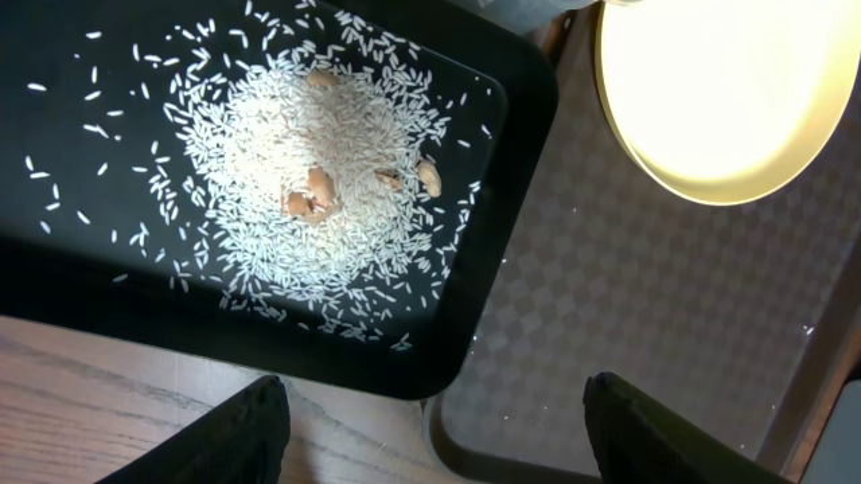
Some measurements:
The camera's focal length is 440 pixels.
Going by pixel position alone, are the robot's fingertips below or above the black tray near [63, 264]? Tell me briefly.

In the photo, the robot's fingertips are below the black tray near [63, 264].

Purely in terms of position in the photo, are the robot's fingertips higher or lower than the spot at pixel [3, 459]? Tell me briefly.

In the photo, the robot's fingertips appear higher than the spot at pixel [3, 459].

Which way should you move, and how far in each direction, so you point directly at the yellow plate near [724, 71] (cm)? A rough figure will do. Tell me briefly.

Adjust 18 cm right and 5 cm up.

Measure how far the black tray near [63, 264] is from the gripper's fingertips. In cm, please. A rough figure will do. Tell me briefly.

The gap is 22 cm.

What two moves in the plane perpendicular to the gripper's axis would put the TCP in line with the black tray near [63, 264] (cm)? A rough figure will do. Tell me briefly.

It's 18 cm left and 3 cm down.

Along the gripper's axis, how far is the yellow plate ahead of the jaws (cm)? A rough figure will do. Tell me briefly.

About 22 cm along the axis.

